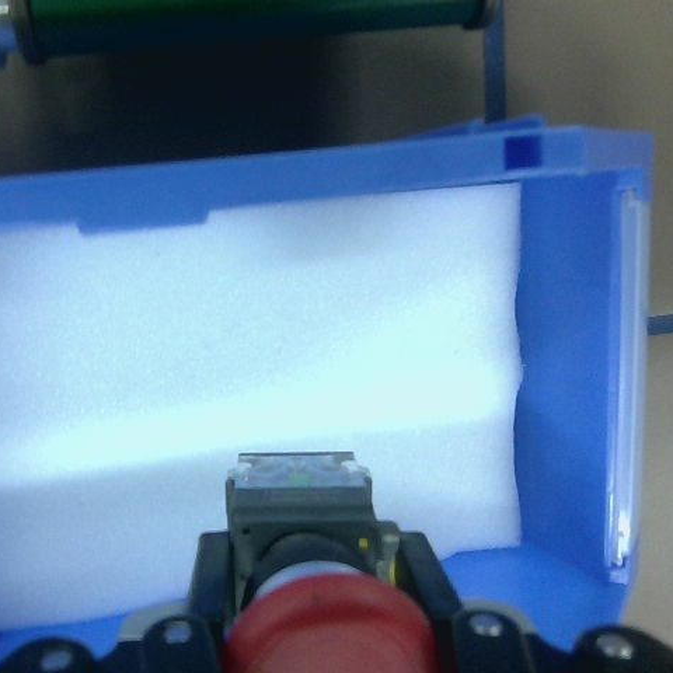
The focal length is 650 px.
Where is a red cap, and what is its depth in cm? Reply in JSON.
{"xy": [324, 623], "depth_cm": 11.2}
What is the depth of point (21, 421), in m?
0.284
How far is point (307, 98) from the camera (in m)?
0.284
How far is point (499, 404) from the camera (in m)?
0.314
